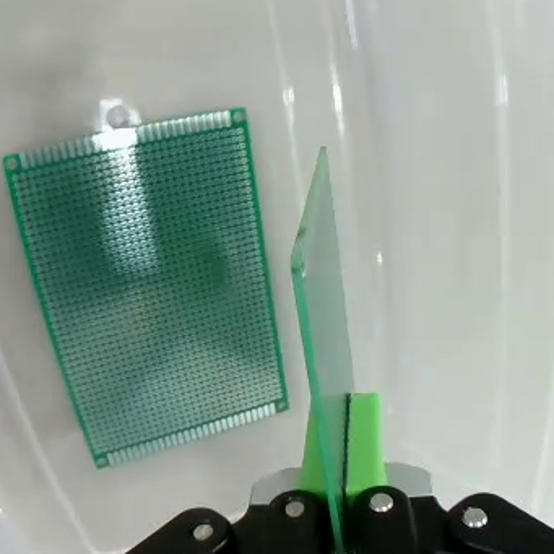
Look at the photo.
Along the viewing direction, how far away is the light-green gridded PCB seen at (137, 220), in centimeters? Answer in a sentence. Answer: From where the picture was taken, the light-green gridded PCB seen at (137, 220) is about 19.1 centimeters away.
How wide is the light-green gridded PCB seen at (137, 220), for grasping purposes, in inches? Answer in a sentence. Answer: A grasp on the light-green gridded PCB seen at (137, 220) requires a jaw opening of about 3.2 inches.
